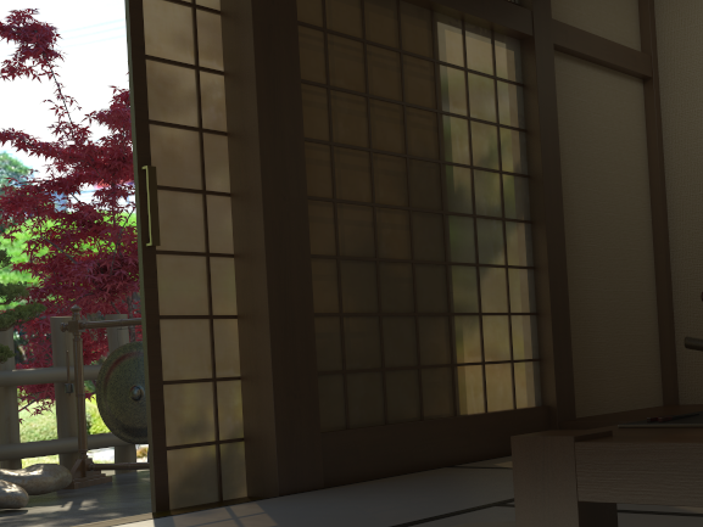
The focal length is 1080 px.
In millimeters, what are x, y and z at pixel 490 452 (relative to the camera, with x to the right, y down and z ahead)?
(694, 942, 5322)

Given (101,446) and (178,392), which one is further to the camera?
(101,446)

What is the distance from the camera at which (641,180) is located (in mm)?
6812

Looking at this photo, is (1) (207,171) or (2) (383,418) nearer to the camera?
(1) (207,171)

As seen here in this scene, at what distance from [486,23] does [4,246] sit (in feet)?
20.1

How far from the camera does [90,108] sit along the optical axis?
10794mm

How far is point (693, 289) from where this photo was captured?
265 inches

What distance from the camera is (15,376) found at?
639 cm

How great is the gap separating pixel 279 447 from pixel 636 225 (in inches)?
132

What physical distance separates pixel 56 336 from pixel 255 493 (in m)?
2.91

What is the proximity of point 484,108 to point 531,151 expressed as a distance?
42 centimetres

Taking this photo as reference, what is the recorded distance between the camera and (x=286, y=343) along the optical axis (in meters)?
4.33

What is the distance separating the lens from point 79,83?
10.8m

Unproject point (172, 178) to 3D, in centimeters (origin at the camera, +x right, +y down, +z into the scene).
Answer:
(-69, -33, 427)

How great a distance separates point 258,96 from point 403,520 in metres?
1.87

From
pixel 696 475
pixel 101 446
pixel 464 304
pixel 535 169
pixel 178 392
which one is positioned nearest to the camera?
pixel 696 475

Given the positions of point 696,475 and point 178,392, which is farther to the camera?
point 178,392

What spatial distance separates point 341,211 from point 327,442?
1023 mm

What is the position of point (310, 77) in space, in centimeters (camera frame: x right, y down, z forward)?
(-18, -80, 474)

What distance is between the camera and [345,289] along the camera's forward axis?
4753 mm

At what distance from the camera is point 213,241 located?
438 cm

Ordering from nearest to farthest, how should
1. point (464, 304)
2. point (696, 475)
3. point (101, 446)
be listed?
point (696, 475)
point (464, 304)
point (101, 446)

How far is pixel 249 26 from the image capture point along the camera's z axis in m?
4.40
